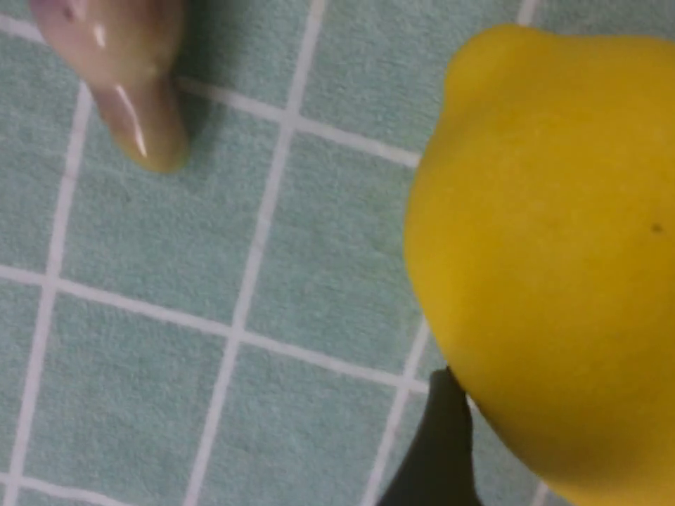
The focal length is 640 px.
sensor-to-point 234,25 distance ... 13 centimeters
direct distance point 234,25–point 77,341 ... 8 centimeters
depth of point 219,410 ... 15 centimeters
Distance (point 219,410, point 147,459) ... 2 centimeters
